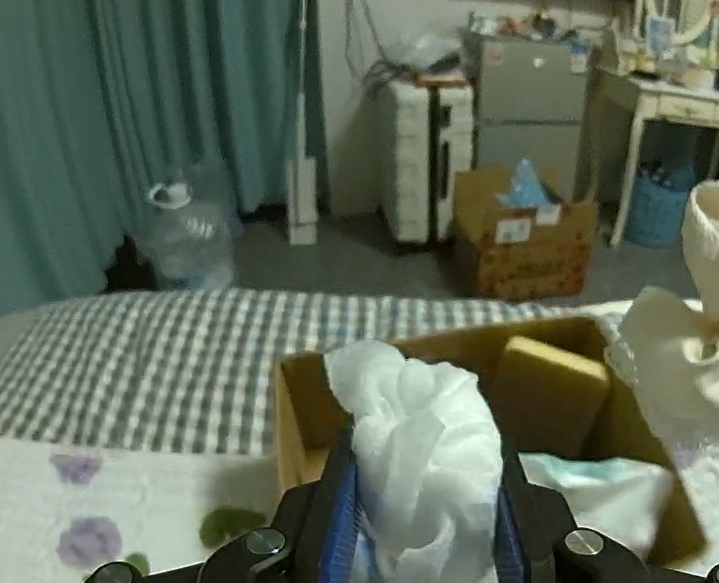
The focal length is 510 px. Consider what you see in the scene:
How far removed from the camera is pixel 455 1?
1652mm

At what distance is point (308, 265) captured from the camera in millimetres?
1802

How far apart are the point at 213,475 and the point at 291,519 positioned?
246 mm

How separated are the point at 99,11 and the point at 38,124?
56.6 cm

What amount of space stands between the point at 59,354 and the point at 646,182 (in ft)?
6.344

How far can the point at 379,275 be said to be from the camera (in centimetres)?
172.8

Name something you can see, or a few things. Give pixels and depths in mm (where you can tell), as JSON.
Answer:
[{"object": "yellow sponge", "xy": [552, 392]}, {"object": "small fridge", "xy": [528, 97], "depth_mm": 1530}, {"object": "white mesh bath puff", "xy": [425, 457]}, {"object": "grey checked bedsheet", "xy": [97, 359], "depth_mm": 376}, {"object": "white floral quilt", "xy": [97, 548], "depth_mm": 235}, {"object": "dressing table", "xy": [688, 105], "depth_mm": 1471}]

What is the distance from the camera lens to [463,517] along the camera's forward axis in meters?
0.086

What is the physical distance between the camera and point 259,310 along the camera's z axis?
435 millimetres

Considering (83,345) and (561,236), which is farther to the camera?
(561,236)

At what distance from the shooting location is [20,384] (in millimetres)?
340

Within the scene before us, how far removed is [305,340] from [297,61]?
166.3 centimetres

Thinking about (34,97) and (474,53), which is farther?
(474,53)

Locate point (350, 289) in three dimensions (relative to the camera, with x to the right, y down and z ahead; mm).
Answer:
(-31, -6, 1671)

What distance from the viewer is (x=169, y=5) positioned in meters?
1.623

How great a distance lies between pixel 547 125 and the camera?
1588 millimetres

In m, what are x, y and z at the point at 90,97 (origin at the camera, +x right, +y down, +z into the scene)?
(-1.013, -0.725, 1.597)

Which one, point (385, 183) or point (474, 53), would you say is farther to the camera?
point (385, 183)
